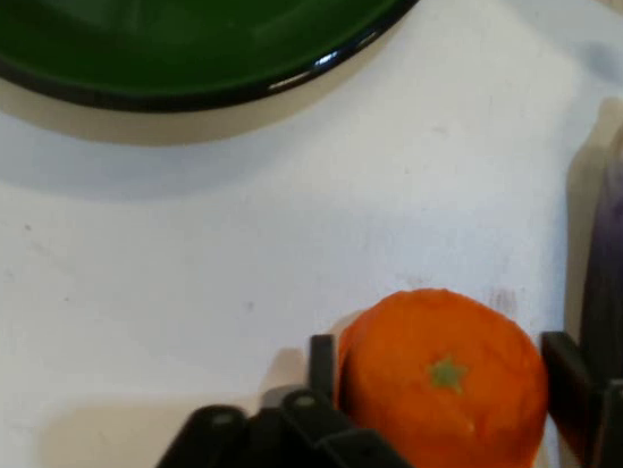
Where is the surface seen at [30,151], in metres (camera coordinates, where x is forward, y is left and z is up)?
(0.239, 0.097, 0.028)

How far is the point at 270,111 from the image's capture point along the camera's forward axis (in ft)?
0.785

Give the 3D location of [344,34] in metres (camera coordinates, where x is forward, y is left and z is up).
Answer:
(0.215, -0.010, 0.062)

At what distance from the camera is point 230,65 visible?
23.0 centimetres

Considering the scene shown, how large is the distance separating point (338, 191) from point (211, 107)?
2.07 inches

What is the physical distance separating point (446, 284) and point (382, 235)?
26 mm

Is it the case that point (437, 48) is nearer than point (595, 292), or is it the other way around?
point (595, 292)

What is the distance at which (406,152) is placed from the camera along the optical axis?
0.778ft

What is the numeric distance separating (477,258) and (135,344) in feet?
0.381

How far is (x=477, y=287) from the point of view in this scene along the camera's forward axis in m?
0.227

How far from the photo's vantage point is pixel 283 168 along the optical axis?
23.6 centimetres

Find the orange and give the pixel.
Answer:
(445, 383)

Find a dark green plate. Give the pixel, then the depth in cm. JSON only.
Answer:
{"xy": [176, 41], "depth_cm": 23.8}

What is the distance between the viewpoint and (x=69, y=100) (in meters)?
0.209

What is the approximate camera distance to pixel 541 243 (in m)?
0.231

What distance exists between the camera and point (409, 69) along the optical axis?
24.3 cm

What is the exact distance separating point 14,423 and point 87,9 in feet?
0.460
